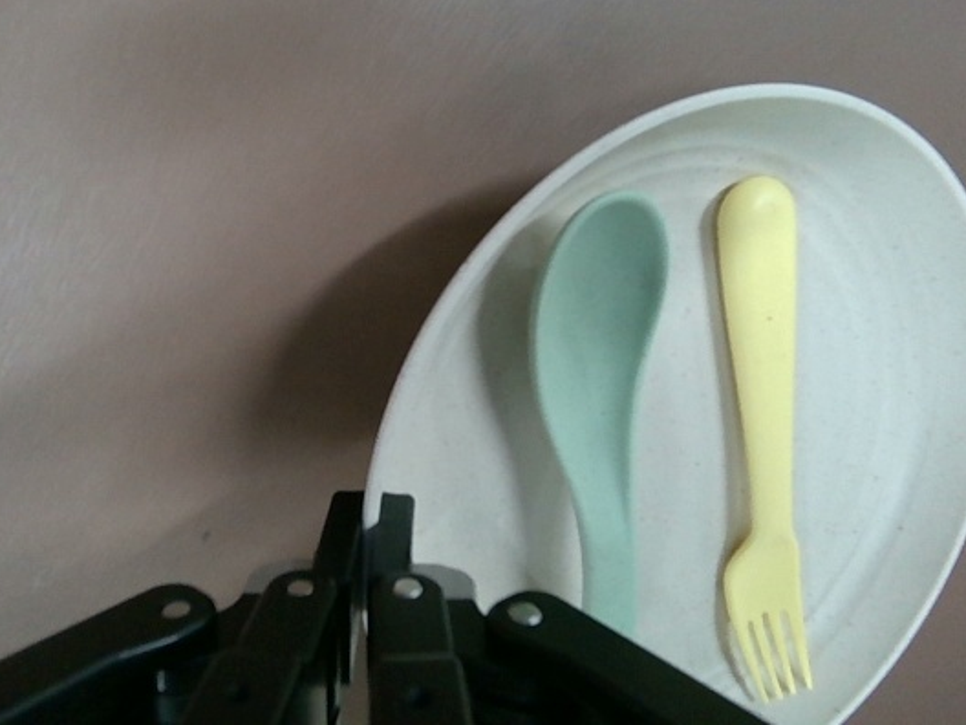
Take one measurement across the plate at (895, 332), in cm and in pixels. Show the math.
Actual size ≈ 15.2 cm
Edges: (638, 565), (827, 91)
Size in pixels = √((827 − 638)² + (565 − 91)²) = 510 px
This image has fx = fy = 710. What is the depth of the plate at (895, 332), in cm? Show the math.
Depth = focal length × actual size ÷ size in pixels = 710 × 15.2 ÷ 510 = 21.2 cm
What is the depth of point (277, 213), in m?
0.18
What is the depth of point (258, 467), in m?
0.19
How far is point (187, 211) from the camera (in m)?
0.17
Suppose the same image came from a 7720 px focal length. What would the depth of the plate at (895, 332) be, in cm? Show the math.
Depth = focal length × actual size ÷ size in pixels = 7720 × 15.2 ÷ 510 = 230.1 cm
